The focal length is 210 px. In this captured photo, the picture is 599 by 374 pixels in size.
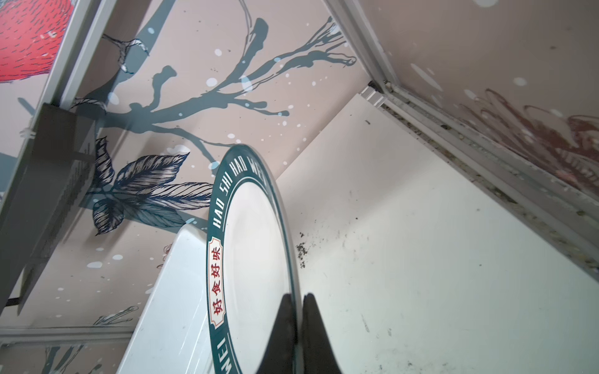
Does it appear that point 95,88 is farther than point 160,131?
No

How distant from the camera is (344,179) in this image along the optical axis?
0.413 meters

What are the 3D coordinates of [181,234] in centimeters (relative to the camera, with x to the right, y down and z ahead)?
(-28.1, 11.4, 50.5)

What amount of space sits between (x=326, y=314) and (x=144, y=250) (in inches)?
22.71

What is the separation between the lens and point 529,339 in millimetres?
197

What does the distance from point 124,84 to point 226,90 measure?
0.168 m

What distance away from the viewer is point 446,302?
0.246 m

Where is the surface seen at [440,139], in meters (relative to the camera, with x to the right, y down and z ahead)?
(0.230, -0.067, 0.342)

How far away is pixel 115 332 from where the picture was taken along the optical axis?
0.803 m

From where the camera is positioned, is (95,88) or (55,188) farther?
(95,88)

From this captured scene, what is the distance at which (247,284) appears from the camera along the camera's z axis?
18.3cm

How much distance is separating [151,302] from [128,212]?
21.6 cm

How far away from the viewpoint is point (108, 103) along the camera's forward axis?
0.378 m

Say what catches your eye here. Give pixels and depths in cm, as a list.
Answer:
- green-lettered plate (253,259): 18.1 cm

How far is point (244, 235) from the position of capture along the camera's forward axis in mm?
188

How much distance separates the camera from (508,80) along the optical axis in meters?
0.194

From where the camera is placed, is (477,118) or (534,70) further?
(477,118)

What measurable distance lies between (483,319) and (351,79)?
44.0 centimetres
